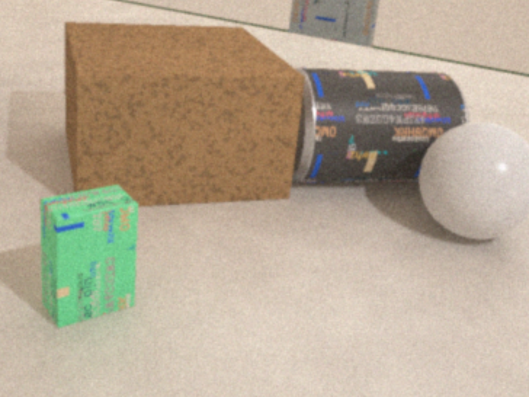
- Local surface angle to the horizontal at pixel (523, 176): 62°
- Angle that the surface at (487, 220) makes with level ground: 72°
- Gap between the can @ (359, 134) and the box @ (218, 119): 5 millimetres
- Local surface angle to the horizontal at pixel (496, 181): 66°
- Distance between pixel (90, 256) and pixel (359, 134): 193 millimetres
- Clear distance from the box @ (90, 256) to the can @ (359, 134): 142 millimetres
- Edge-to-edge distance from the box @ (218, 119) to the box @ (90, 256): 76 millimetres
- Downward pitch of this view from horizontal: 26°
